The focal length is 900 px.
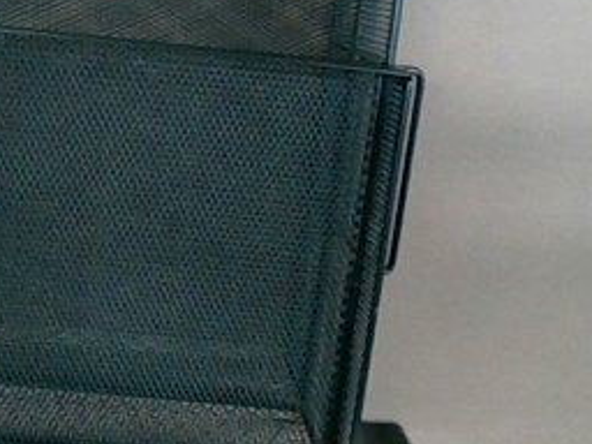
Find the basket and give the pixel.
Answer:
[95,56]

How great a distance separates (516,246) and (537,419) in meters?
0.113

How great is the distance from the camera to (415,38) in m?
0.511

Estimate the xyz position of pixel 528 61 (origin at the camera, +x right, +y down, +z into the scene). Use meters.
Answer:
(0.130, -0.092, 0.525)

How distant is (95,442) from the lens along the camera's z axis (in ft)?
1.372

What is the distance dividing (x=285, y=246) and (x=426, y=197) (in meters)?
0.088

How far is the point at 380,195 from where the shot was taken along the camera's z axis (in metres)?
0.391

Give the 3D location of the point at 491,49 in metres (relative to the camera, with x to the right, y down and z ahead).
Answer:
(0.109, -0.098, 0.520)

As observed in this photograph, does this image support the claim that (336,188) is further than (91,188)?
No

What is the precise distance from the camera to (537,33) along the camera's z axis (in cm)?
52.1

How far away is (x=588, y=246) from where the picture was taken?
563 mm

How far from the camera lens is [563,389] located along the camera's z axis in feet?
1.927

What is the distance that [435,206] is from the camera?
1.774ft

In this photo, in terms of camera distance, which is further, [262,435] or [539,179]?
[539,179]

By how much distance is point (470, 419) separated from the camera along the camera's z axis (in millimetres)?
583

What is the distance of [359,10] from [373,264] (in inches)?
5.64

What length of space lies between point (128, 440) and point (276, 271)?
0.141 meters

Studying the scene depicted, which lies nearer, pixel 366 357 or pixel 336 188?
pixel 366 357
